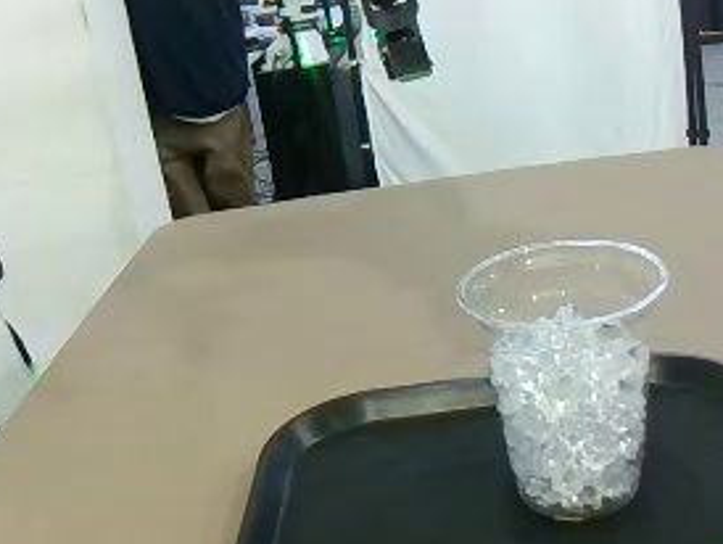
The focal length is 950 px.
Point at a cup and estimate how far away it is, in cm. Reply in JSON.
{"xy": [581, 360], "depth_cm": 37.9}
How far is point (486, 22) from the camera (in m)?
2.435
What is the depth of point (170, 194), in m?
2.242
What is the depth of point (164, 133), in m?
2.170
